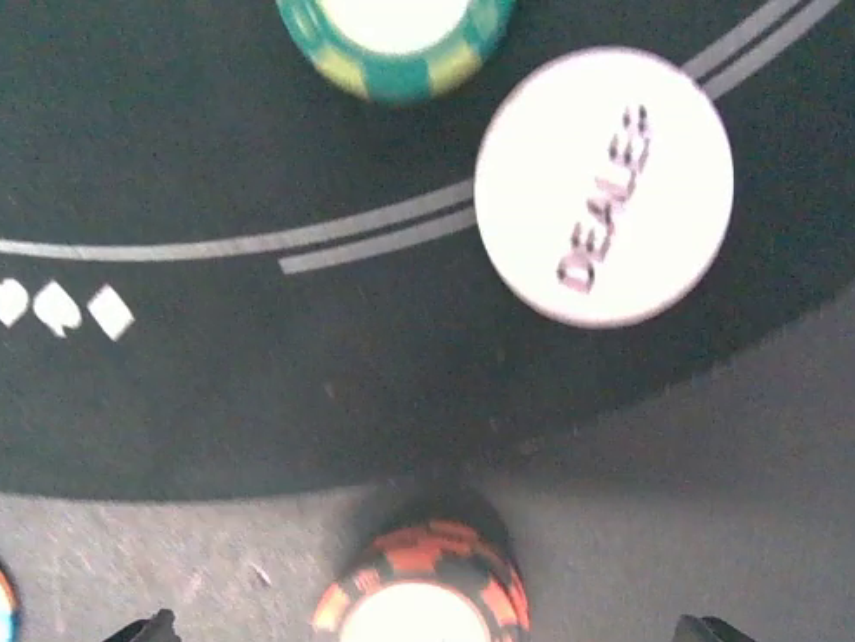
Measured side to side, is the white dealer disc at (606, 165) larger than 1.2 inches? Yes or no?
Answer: Yes
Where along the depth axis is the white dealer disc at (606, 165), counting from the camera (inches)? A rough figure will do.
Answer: 5 inches from the camera.
